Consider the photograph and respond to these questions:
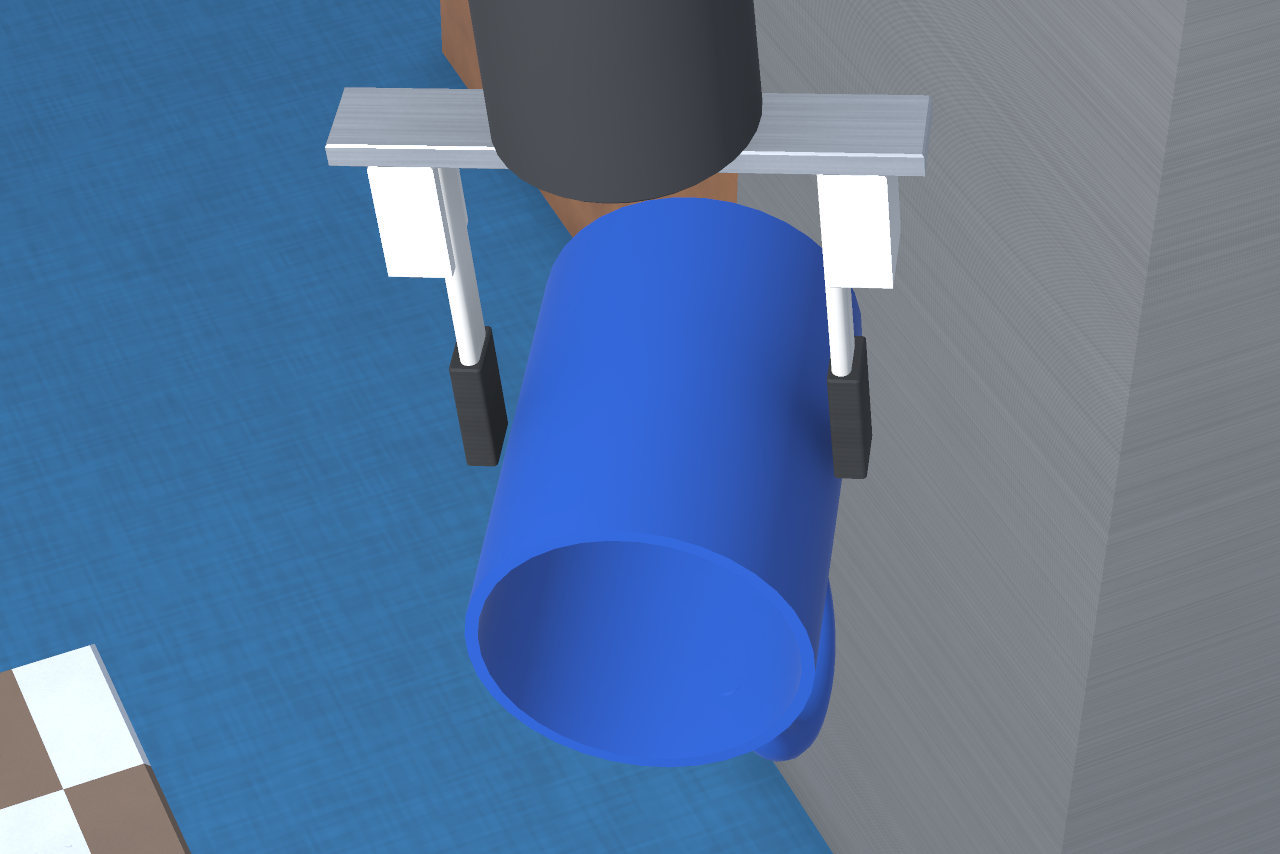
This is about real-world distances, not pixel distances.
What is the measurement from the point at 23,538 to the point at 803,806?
1.827 ft

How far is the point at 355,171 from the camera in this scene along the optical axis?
240.9cm

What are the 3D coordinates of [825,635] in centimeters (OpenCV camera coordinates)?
(4.6, 5.1, 78.8)

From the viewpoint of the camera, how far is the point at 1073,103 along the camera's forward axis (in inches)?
53.89

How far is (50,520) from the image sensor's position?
2126mm

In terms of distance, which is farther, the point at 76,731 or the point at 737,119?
the point at 76,731

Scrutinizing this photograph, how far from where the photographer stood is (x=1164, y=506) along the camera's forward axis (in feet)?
4.78

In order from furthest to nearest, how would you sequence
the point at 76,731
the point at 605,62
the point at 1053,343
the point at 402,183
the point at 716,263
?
the point at 1053,343, the point at 76,731, the point at 716,263, the point at 402,183, the point at 605,62

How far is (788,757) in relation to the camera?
2.483ft

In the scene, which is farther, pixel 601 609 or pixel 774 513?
pixel 601 609

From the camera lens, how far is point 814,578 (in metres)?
0.71

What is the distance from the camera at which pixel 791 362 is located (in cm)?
73.3

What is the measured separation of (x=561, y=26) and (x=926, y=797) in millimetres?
1173

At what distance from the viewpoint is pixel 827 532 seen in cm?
72.3

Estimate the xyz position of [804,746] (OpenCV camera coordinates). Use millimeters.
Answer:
(39, 76, 761)

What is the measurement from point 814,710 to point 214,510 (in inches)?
55.23

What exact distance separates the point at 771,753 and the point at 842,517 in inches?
39.40

